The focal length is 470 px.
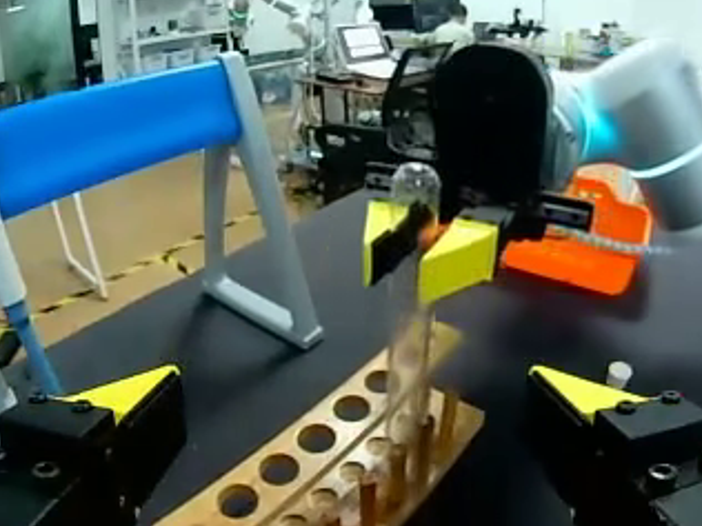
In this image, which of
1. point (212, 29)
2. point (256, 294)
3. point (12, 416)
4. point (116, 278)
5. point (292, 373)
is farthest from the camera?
point (212, 29)

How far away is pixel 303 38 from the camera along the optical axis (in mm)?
2684

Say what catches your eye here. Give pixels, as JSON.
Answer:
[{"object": "tube", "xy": [407, 316]}]

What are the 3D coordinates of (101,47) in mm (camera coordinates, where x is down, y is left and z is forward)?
(-2156, 2618, 4018)

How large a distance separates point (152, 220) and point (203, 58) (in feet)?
9.062

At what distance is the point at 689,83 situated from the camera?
0.960 feet

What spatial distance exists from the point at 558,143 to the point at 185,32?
15.751 feet

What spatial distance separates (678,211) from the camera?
33.8 centimetres

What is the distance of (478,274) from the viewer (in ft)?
0.655

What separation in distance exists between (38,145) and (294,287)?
0.835 feet

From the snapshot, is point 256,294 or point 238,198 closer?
point 256,294

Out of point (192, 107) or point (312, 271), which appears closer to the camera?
point (192, 107)

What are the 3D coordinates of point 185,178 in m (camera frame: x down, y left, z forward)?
(-0.570, 1.160, 3.124)

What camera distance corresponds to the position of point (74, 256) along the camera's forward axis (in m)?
2.207

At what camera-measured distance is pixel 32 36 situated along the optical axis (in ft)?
13.604

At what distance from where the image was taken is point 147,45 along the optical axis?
3.952 meters

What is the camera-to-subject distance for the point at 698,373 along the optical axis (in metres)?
0.368

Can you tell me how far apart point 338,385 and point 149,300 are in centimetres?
26.0
